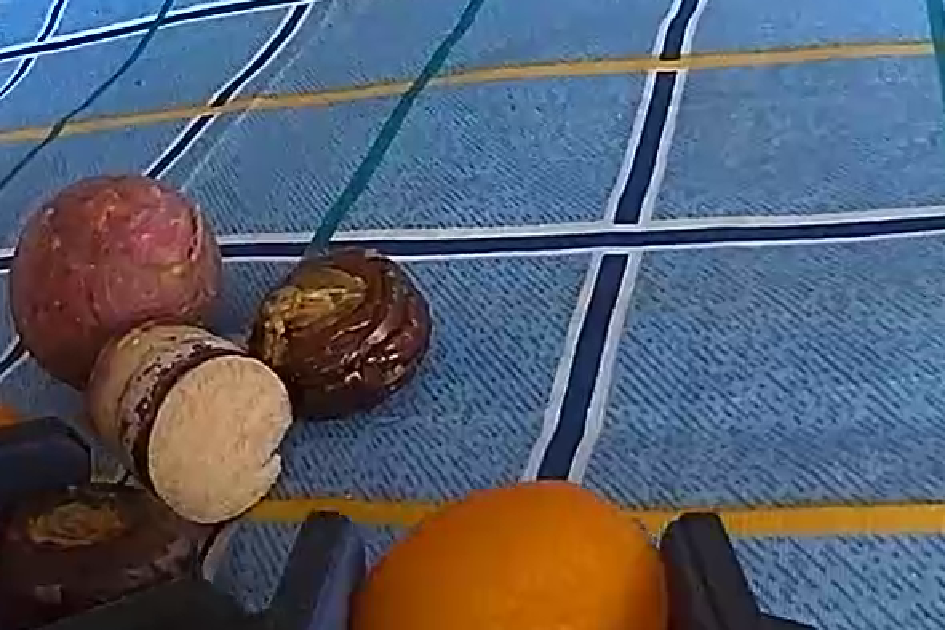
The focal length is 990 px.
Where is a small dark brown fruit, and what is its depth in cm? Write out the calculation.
Location: (346, 328)
Edges: (281, 377), (411, 280)
Apparent size = √((411 - 281)² + (377 - 280)²) = 162 px
Physical size ≈ 3.2 cm
Distance = focal length · physical size / apparent size = 990 · 3.2 / 162 = 19.6 cm
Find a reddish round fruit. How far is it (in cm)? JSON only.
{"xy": [114, 256], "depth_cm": 19.5}
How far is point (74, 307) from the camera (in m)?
0.193
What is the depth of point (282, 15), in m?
0.374
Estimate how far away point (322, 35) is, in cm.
35.2
